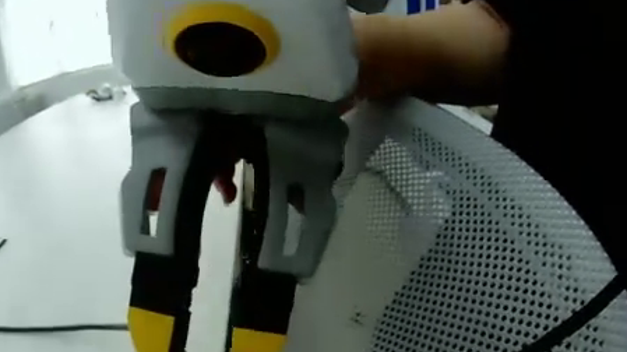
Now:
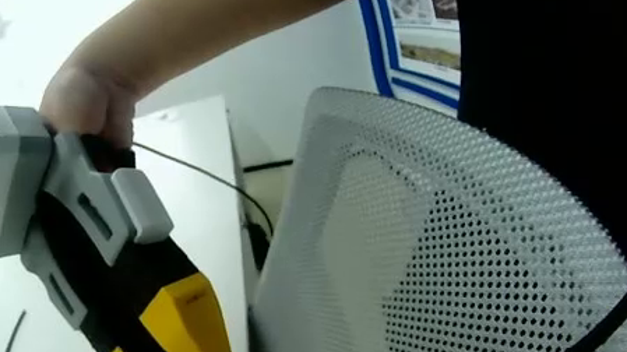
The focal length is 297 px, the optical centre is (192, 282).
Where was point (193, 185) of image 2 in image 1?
hidden
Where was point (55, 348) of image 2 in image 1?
[27, 281]
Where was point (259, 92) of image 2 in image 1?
hidden
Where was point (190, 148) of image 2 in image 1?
hidden
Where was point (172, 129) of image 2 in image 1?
hidden
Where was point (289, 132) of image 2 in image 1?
hidden
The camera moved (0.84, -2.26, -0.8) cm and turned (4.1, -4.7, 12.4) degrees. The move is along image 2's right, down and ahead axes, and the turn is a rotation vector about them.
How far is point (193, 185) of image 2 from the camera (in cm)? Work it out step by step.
Same point in image 1: hidden, so can't triangulate
Depth ≈ 60.6 cm
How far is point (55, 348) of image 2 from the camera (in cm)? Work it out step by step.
Same point in image 1: (27, 281)
Lens distortion: too large to triangulate
Depth ≈ 36.7 cm
